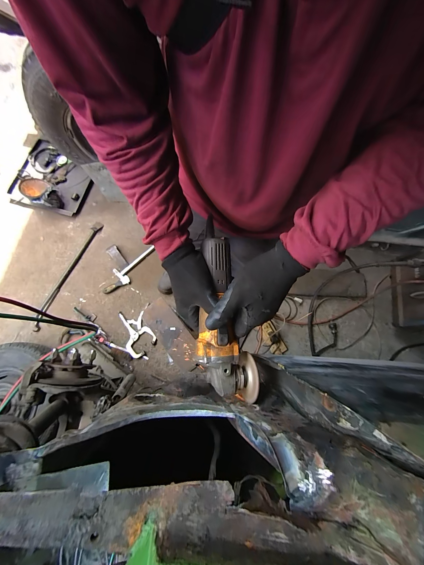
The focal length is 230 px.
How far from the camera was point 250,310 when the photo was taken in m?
0.318

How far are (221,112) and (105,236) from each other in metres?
1.316

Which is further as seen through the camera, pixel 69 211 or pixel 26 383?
pixel 69 211

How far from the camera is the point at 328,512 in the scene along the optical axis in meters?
0.188

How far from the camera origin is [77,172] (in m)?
1.521

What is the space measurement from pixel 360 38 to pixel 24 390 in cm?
94.2

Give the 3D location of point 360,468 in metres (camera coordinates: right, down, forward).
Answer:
(0.131, 0.165, 0.201)

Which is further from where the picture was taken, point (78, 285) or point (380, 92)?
point (78, 285)

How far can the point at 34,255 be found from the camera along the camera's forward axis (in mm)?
1345

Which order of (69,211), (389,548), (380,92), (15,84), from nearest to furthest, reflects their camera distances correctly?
(389,548) → (380,92) → (69,211) → (15,84)

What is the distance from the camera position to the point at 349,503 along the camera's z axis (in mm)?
189

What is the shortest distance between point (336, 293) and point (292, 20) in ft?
4.456

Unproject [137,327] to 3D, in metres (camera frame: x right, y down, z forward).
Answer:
(-0.398, 0.240, 1.224)

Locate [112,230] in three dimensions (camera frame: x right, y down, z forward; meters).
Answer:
(-0.611, -0.321, 1.403)

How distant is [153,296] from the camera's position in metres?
1.273

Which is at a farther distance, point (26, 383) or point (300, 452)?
point (26, 383)

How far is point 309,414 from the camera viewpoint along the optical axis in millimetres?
323

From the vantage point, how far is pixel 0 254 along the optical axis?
5.217 ft

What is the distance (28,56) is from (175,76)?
99.7cm

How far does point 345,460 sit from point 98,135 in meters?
0.466

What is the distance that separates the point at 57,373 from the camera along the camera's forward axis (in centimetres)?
69.8

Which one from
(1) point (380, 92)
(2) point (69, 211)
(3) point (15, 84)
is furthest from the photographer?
(3) point (15, 84)

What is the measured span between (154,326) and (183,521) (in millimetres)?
826
